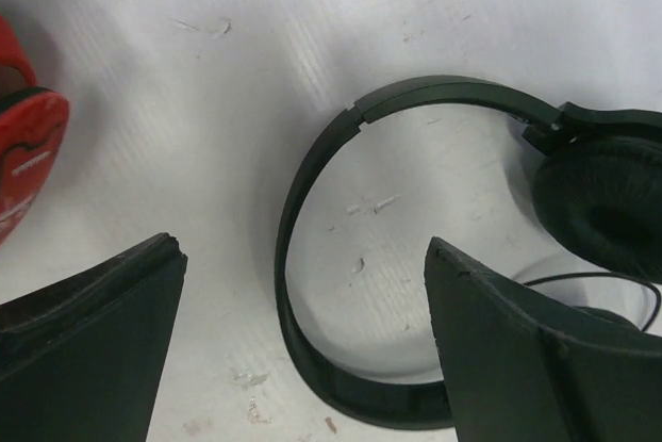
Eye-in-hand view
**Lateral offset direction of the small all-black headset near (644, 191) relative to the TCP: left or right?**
Right

